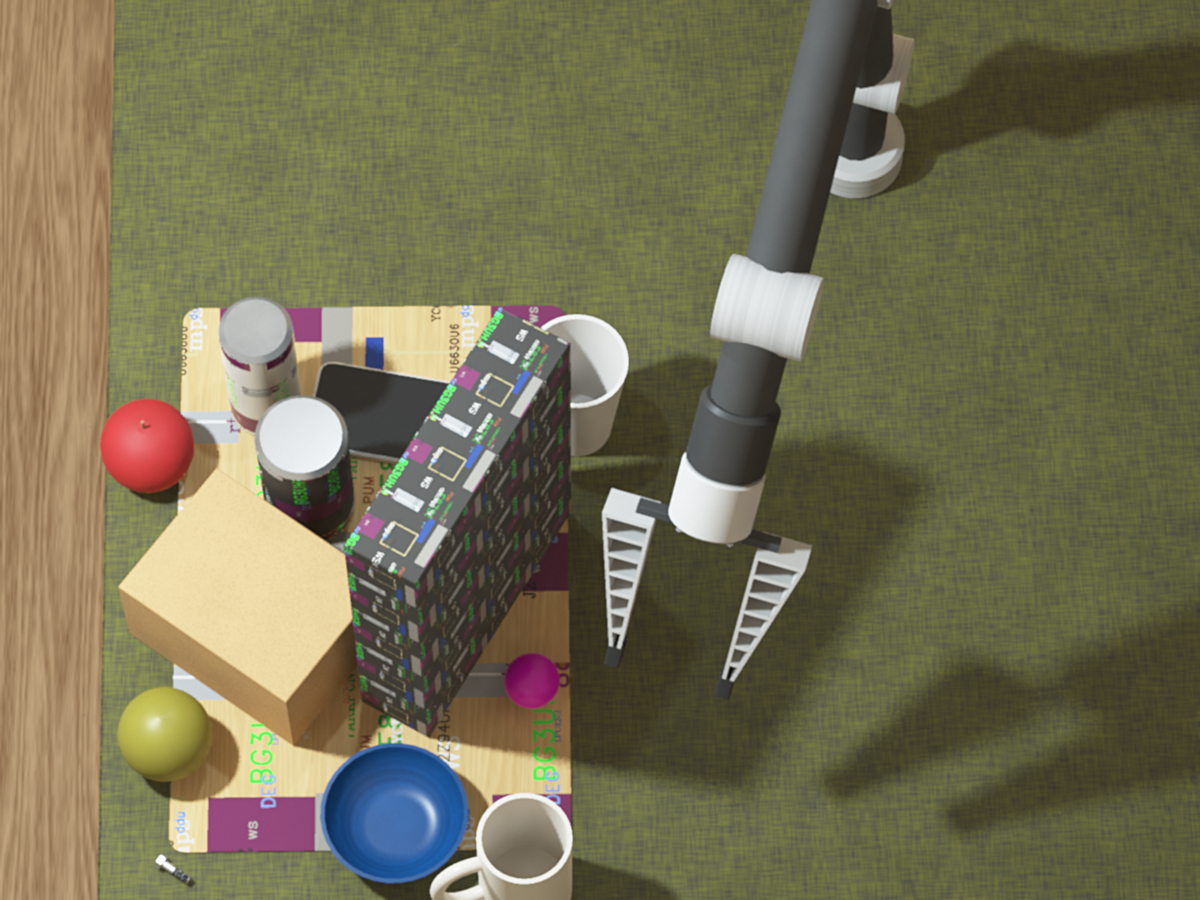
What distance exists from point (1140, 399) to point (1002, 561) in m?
0.17

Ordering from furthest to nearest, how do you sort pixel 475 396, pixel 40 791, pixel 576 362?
1. pixel 40 791
2. pixel 576 362
3. pixel 475 396

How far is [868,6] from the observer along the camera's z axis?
2957mm

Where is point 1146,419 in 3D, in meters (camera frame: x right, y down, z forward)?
(0.404, -0.023, 3.333)

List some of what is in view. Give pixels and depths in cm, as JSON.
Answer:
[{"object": "bolt", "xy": [171, 869], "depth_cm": 317.8}]

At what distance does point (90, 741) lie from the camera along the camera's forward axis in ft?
13.85

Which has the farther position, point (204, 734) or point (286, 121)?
point (286, 121)

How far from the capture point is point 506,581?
3.21 meters

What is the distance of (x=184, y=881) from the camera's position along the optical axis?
3.18 metres

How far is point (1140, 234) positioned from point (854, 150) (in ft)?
0.75

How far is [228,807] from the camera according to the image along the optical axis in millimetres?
3203

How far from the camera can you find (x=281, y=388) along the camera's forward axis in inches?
128.04

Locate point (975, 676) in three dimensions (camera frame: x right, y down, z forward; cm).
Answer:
(27.1, 16.3, 324.9)

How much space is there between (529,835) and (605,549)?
10.58 inches

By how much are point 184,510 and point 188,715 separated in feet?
0.48

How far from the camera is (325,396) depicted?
10.913 ft

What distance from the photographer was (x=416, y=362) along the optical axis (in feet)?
10.98

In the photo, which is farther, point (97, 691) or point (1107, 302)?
point (97, 691)
